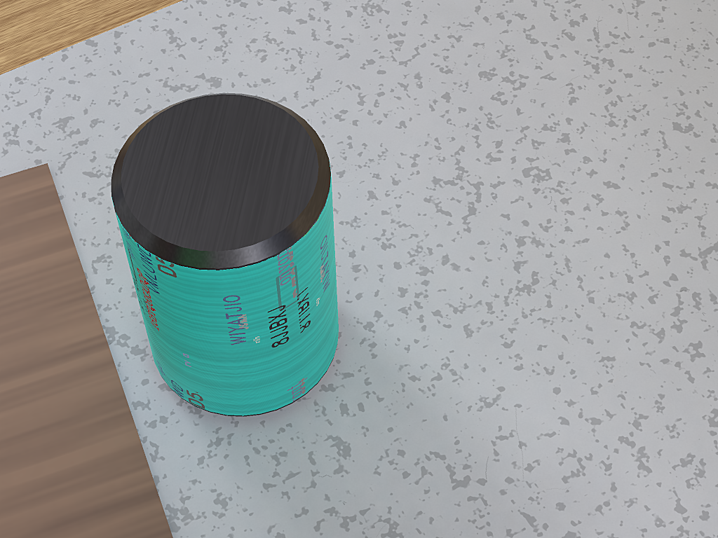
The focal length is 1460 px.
<question>How much is the distance from the can at [231, 250] to the spot at [254, 89]? Round it.</question>
<answer>Around 8 inches</answer>
<question>What is the distance between the camera and the can at [231, 250]? Round it.</question>
<answer>Around 18 inches</answer>
<question>Depth check: which is nearer the camera, the spot at [249, 321] or the spot at [336, 235]?</question>
<answer>The spot at [249, 321]</answer>
<question>Given the spot at [297, 327] and the spot at [254, 89], return the one farther from the camera.</question>
<answer>The spot at [254, 89]</answer>
